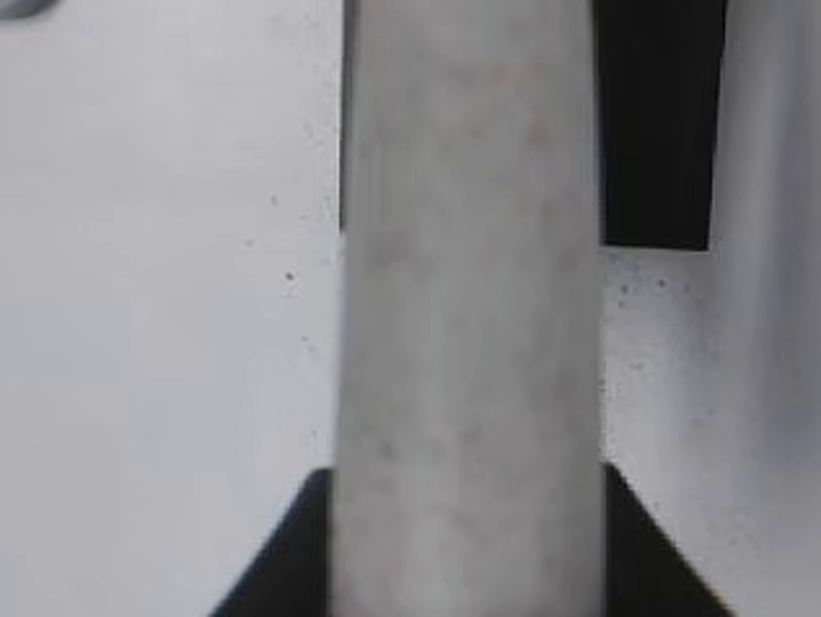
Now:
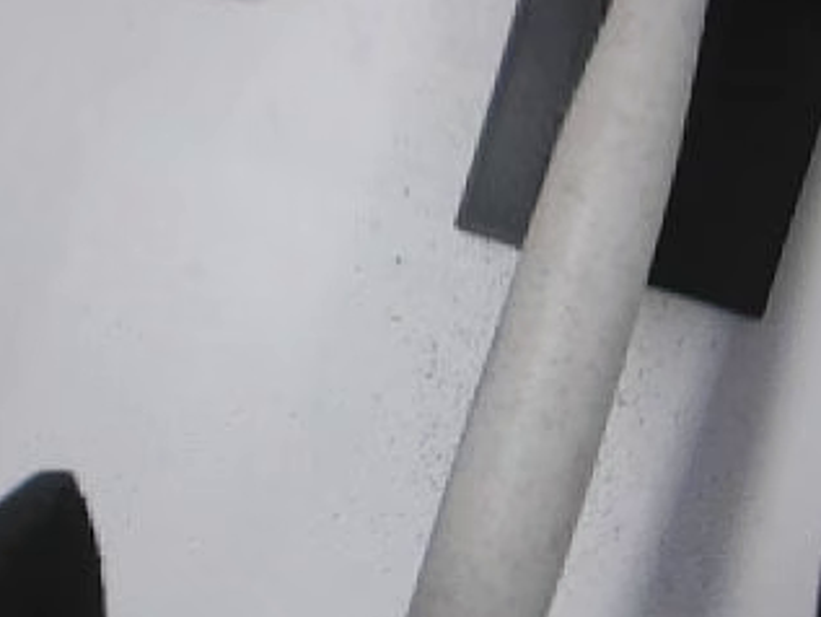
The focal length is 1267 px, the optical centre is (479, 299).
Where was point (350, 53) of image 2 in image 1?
[170, 63]
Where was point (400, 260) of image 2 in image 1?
[293, 279]
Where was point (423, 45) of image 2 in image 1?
[249, 35]
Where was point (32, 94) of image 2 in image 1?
out of view
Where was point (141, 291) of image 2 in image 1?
[26, 376]
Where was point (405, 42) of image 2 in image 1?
[228, 37]
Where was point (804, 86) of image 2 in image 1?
out of view
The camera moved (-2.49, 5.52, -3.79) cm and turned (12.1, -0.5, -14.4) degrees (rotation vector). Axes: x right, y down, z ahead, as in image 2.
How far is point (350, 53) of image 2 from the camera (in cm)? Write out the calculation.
Same point in image 1: (170, 63)
Lens distortion: small
Without the rotation = (170, 63) rotated by (-12.1, 0.5, 14.4) degrees = (222, 265)
Disparity in y = 265 - 53 = 212 px
Pixels from centre = 265 - 299 = -34 px
Depth = (focal length * move down - pixels from centre * move ahead) / disparity = (1267 * 5.52 - (-34) * (-3.79)) / 212 = (6993.84 - 128.86) / 212 = 6864.98 / 212 = 32.4 cm
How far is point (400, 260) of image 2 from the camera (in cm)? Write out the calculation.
Same point in image 1: (293, 279)
Lens distortion: small
Without the rotation = (293, 279) rotated by (-12.1, 0.5, 14.4) degrees = (279, 501)
Disparity in y = 501 - 260 = 241 px
Pixels from centre = 501 - 299 = 202 px
Depth = (focal length * move down - pixels from centre * move ahead) / disparity = (1267 * 5.52 - 202 * (-3.79)) / 241 = (6993.84 - (-765.58)) / 241 = 7759.42 / 241 = 32.2 cm
